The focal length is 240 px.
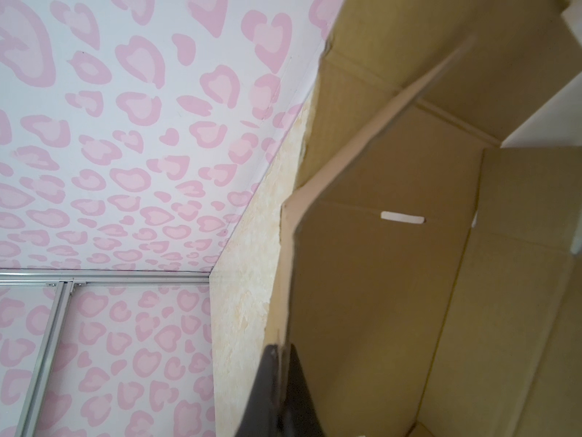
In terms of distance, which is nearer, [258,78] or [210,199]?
[258,78]

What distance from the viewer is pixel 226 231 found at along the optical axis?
69.2 cm

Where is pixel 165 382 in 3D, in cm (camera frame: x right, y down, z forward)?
(-35.7, 43.3, 66.8)

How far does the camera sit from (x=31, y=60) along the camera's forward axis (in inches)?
11.90

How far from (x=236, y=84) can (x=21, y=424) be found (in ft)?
2.57

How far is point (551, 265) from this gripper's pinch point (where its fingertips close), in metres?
0.16

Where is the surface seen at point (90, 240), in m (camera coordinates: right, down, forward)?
(-0.510, 0.051, 0.592)

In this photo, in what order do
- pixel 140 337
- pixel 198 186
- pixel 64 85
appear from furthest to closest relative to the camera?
1. pixel 140 337
2. pixel 198 186
3. pixel 64 85

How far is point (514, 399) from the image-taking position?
15.1cm

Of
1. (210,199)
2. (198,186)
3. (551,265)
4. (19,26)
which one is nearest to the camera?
(551,265)

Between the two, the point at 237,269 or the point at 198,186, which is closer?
the point at 198,186

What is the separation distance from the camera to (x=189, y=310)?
2.608 ft

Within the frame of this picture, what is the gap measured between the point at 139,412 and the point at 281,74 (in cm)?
81.4

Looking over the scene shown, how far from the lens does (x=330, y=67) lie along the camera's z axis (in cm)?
9.4

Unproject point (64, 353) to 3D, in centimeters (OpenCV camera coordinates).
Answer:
(-58.4, 32.5, 59.4)

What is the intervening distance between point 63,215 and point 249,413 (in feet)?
2.20

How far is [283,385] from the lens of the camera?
0.07m

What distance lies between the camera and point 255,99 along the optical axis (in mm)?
409

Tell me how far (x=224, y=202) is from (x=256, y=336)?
29.6 centimetres

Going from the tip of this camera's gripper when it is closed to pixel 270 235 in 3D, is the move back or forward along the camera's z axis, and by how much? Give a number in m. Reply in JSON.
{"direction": "forward", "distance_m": 0.355}

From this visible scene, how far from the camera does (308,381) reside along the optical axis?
13.4cm

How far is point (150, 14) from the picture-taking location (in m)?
0.30

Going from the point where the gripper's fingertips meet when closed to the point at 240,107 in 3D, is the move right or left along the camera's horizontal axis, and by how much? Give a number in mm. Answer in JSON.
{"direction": "left", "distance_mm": 82}

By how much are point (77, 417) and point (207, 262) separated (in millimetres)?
459

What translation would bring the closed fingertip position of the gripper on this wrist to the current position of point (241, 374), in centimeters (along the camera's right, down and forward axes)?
(-9.7, 24.9, 40.4)

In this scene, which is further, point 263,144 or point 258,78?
point 263,144
